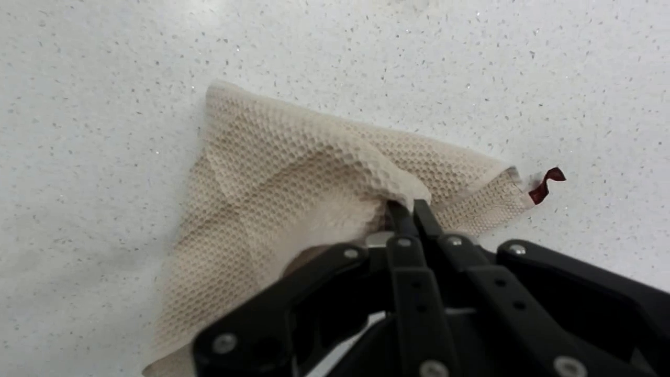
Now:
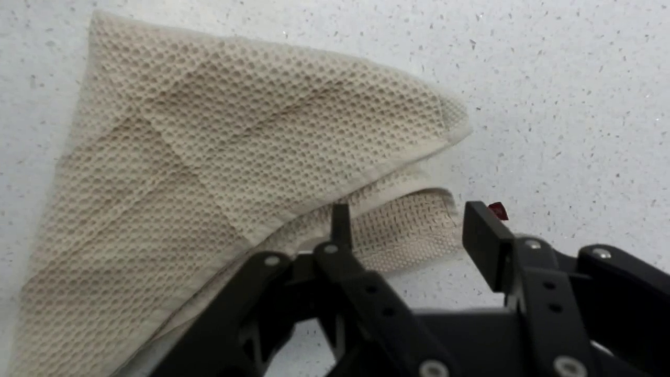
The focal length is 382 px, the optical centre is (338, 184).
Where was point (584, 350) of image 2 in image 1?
on the gripper
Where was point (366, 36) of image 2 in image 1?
[446, 61]
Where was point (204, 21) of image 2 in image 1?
[322, 68]
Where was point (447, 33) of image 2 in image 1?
[511, 48]
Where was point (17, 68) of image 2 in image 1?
[187, 123]
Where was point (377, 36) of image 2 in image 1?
[455, 60]
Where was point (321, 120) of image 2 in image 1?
moved
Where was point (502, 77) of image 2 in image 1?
[558, 77]
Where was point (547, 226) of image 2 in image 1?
[604, 192]
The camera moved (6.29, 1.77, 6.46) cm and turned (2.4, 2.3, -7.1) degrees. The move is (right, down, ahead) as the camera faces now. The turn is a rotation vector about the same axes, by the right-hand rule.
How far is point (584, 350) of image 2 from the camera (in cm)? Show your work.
Match in image 1: it moves with the camera, so can't triangulate
Depth ~ 7.3 cm
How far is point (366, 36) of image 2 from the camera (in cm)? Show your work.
Match in image 1: (446, 61)
Lens distortion: small
With the camera's turn undone = (446, 61) rotated by (-2.4, -2.3, 7.1) degrees = (442, 93)
Disparity in x = 442 - 366 = 76 px
Pixels from centre = 442 - 338 = 104 px
Depth = (focal length * move right - pixels from centre * move ahead) / disparity = (382 * 6.29 - 104 * 6.46) / 76 = (2402.78 - 671.84) / 76 = 1730.94 / 76 = 22.8 cm
